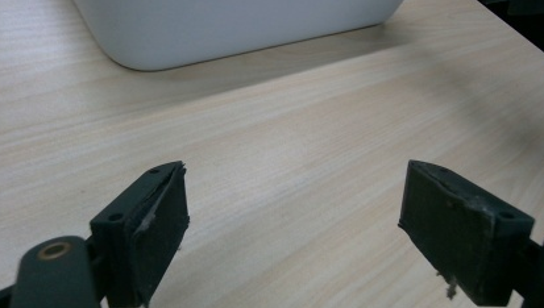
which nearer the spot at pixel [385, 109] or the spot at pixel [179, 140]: the spot at pixel [179, 140]
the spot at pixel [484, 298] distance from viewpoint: 6.7 cm
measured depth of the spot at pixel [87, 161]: 14.6 cm
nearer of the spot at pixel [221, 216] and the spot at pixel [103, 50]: the spot at pixel [221, 216]
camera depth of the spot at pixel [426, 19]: 37.7 cm
